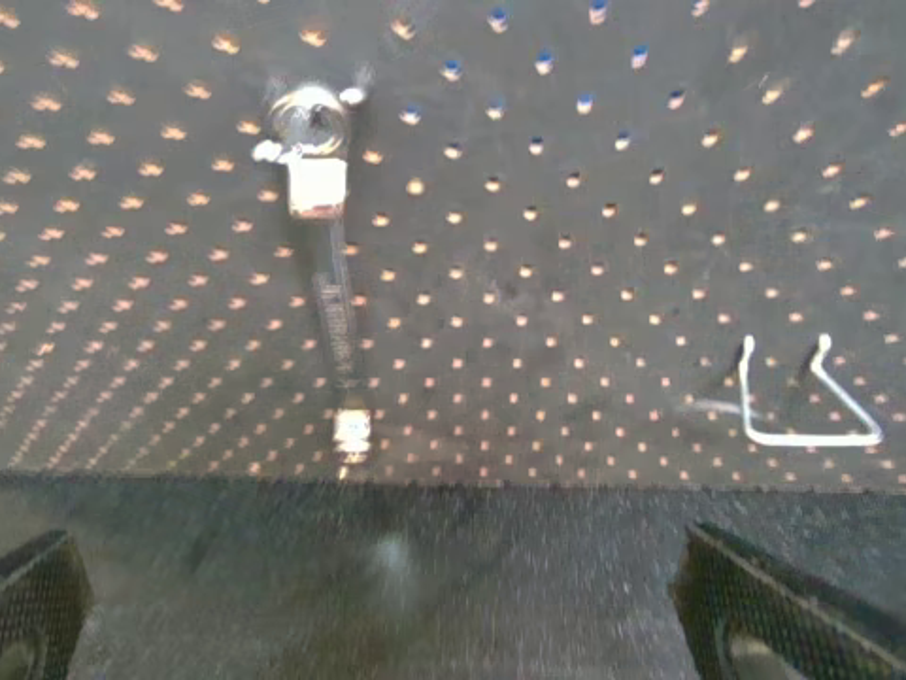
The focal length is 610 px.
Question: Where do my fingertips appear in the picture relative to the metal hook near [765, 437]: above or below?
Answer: In the picture, the fingertips are below the metal hook near [765, 437].

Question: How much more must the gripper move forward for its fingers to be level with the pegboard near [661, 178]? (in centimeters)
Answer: Looks like 13.4 centimeters.

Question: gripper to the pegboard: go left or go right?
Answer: Easy: right.

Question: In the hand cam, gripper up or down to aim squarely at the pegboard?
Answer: Up, as the camera sees it.

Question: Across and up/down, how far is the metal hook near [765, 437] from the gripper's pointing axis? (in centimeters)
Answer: Go 16.4 centimeters right and 8.0 centimeters down.

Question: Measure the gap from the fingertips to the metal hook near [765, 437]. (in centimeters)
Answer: That's about 24.0 centimeters.

